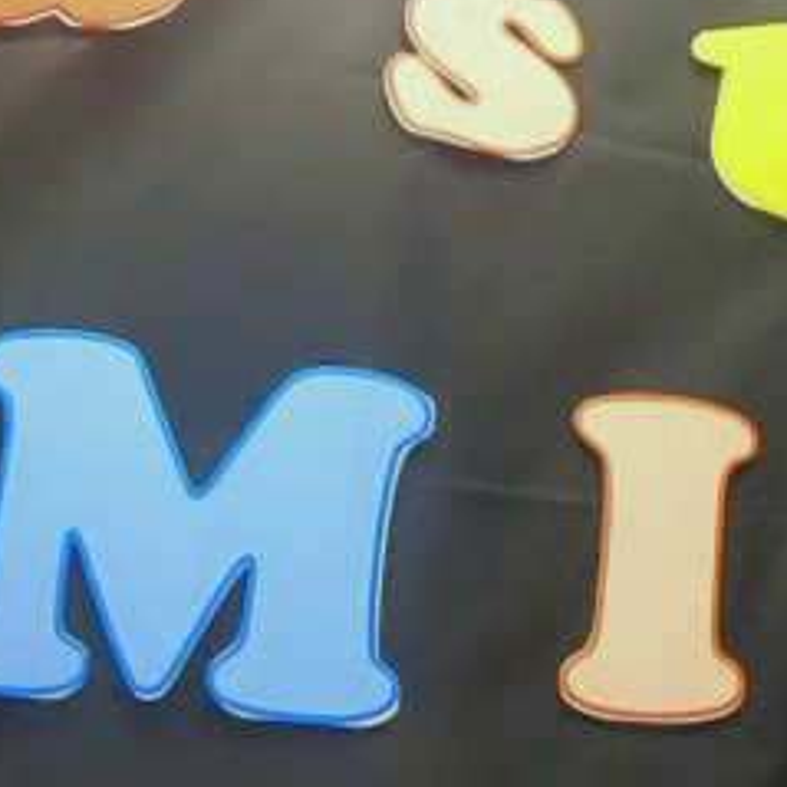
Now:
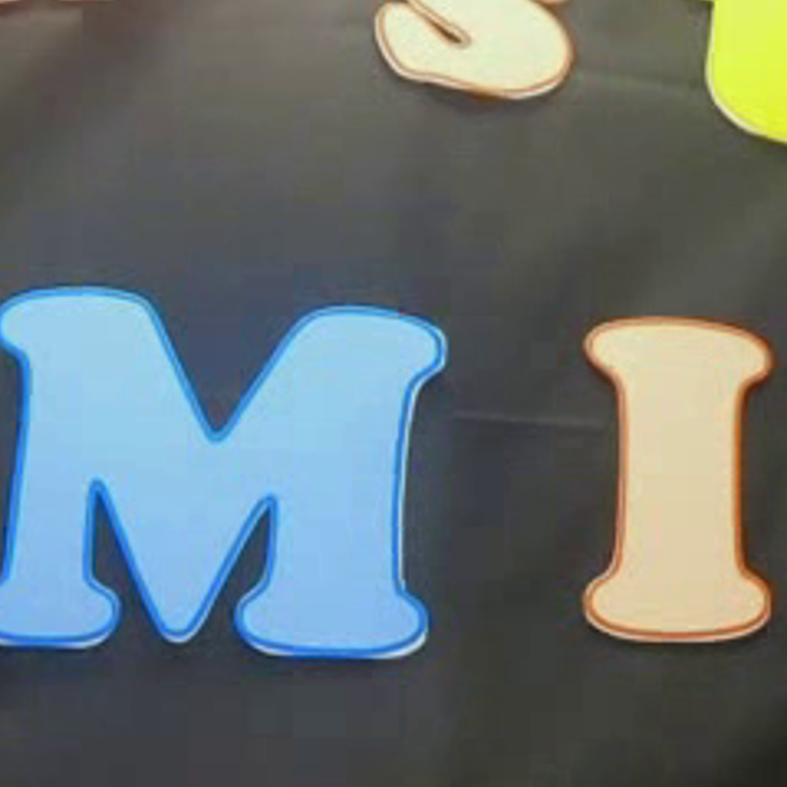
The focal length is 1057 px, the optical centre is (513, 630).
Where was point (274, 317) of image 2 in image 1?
[263, 373]
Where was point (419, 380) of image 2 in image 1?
[405, 445]
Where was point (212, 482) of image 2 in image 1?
[190, 538]
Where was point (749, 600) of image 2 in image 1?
[723, 684]
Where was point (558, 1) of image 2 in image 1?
[568, 60]
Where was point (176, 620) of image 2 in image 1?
[146, 677]
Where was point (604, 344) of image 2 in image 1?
[592, 418]
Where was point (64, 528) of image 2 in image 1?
[37, 576]
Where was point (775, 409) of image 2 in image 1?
[759, 490]
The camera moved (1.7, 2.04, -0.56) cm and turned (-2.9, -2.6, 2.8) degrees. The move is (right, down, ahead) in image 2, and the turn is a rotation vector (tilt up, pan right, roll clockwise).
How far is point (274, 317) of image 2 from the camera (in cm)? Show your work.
Same point in image 1: (263, 373)
Lens distortion: too large to triangulate
Estimated depth ≈ 72.0 cm
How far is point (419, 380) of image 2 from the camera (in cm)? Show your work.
Same point in image 1: (405, 445)
Lens distortion: too large to triangulate
Estimated depth ≈ 75.0 cm
